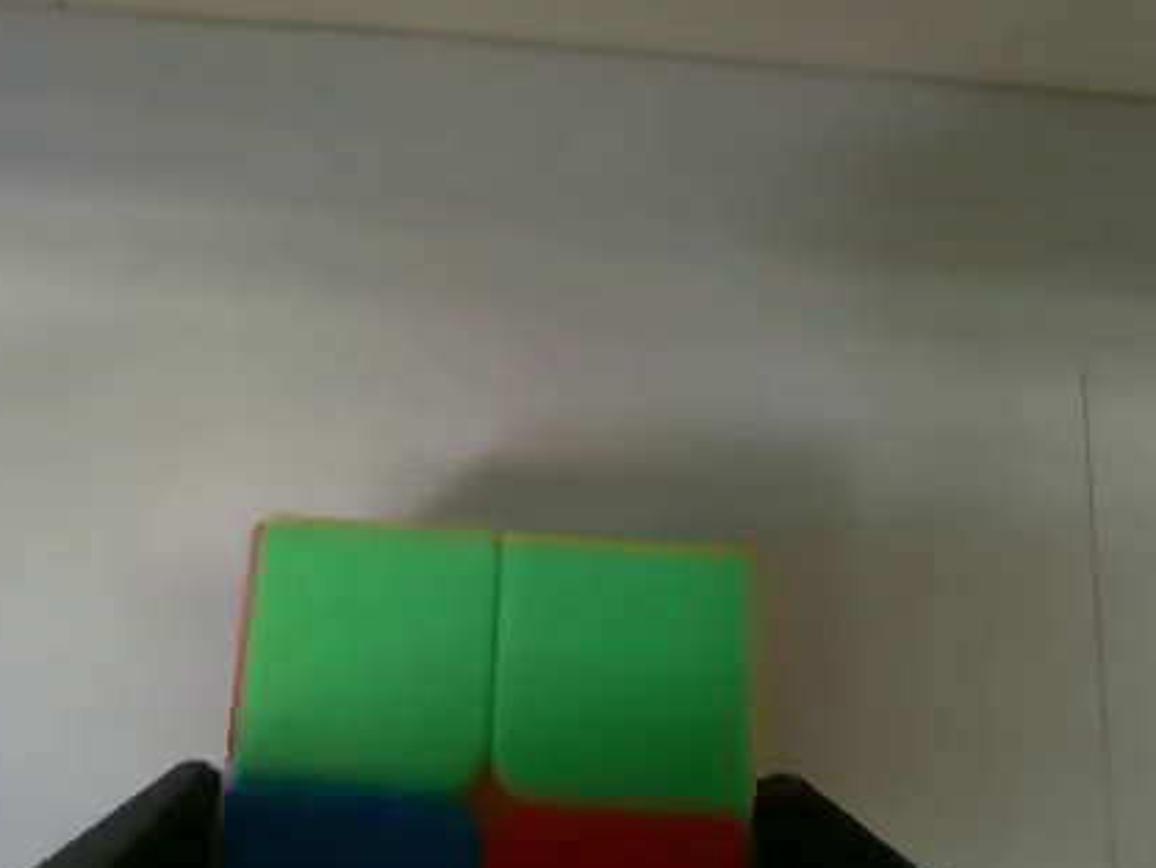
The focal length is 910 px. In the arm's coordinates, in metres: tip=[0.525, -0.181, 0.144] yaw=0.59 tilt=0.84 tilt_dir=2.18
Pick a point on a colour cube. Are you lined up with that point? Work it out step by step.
Colour cube: pixel (492, 694)
Going straight down, the gripper lands at: (488, 783)
Offset right in the picture ~ 0.000 m
Offset up in the picture ~ 0.009 m
Picture right, in the arm's axes = (cos(yaw), sin(yaw)) = (cos(0.59), sin(0.59)) = (0.831, 0.556)
Picture up, in the arm's axes = (-sin(yaw), cos(yaw)) = (-0.556, 0.831)
Move = offset right * picture right + offset up * picture up = 0.000 * (0.831, 0.556) + 0.009 * (-0.556, 0.831) = (-0.005, 0.007) m
Goal = tip + move = (0.525, -0.181) + (-0.005, 0.007) = (0.520, -0.174) m
Distance to move = sqrt((-0.005)**2 + 0.007**2) = 0.009 m
Lined up (within 0.02 m)? 0.009 < 0.02, so yes
